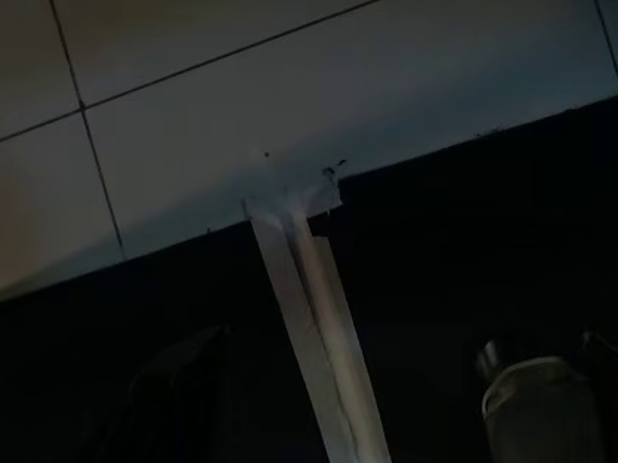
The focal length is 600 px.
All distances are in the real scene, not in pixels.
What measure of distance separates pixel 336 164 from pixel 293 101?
0.084 m

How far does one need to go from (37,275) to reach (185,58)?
0.299 meters

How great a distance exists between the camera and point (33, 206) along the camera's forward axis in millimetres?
717

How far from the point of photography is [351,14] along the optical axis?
0.644m

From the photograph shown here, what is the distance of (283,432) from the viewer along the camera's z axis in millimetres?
631

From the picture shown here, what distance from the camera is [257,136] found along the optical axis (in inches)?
25.94

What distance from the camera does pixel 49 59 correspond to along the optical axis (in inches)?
28.63

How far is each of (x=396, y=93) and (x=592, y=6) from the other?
208mm

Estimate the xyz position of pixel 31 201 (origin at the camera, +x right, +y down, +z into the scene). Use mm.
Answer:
(-317, -32, 718)

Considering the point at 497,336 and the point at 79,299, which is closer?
the point at 497,336

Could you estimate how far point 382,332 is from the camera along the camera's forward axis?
61.1 centimetres

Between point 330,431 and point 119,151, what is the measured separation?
15.27 inches

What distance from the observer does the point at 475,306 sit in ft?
1.934

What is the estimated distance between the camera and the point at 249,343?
2.113 feet

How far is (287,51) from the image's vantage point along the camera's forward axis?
65.8 cm

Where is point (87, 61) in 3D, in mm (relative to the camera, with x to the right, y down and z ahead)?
(-249, -191, 716)

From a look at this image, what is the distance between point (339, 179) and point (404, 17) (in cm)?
18.0

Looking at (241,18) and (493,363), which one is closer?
(493,363)

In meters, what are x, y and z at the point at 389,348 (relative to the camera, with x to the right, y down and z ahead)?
(0.084, 0.121, 0.609)

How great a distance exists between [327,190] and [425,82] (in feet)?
0.489
